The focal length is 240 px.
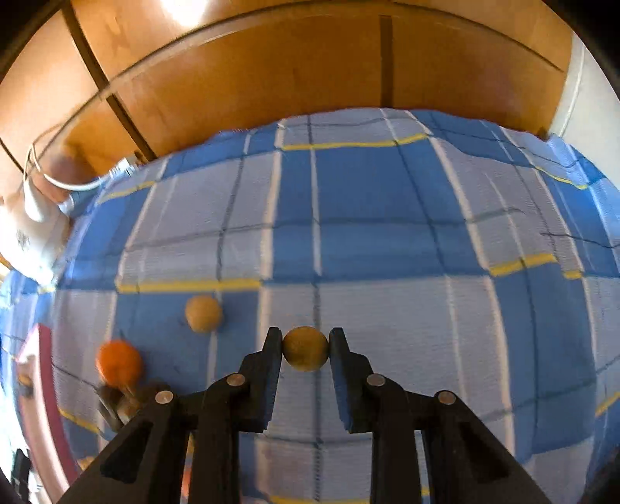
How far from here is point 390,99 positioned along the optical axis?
0.255 metres

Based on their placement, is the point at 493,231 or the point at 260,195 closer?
the point at 493,231

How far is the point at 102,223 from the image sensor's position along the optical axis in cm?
24.8

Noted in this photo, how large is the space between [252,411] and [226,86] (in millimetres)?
345

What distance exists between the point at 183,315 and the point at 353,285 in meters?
0.133

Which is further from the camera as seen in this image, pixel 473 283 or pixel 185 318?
pixel 185 318

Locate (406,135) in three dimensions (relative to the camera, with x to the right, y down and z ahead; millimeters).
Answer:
(113, -150, 217)

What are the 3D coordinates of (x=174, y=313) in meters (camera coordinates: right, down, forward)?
(-0.107, 0.035, 0.173)

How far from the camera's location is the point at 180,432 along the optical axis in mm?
57

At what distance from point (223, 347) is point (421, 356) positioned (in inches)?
5.30

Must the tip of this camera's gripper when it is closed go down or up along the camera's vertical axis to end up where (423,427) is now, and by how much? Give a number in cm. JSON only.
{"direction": "down", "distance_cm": 1.7}

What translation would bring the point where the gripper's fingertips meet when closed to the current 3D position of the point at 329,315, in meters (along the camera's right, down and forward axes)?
(0.015, -0.007, 0.026)

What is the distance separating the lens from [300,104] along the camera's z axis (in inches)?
10.56

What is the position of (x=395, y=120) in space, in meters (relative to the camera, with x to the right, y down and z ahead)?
(0.110, -0.183, 0.232)

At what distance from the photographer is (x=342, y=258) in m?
0.170

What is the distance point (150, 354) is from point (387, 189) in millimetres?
249

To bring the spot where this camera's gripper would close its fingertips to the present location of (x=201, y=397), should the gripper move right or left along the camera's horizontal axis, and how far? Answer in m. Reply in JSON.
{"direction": "left", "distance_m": 0.038}

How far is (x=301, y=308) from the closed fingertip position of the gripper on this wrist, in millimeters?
33

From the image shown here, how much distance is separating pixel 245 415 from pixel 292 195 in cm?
17.9

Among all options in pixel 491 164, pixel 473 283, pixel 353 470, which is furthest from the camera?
pixel 491 164

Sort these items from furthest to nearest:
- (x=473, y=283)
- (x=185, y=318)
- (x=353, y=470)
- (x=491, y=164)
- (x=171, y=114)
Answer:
(x=171, y=114), (x=491, y=164), (x=185, y=318), (x=473, y=283), (x=353, y=470)

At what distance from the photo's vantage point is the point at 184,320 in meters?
0.170

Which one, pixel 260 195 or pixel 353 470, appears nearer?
pixel 353 470

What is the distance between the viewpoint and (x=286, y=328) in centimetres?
15.5

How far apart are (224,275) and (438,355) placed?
0.166 metres

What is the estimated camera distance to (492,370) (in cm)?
11.5

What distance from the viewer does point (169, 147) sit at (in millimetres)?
305
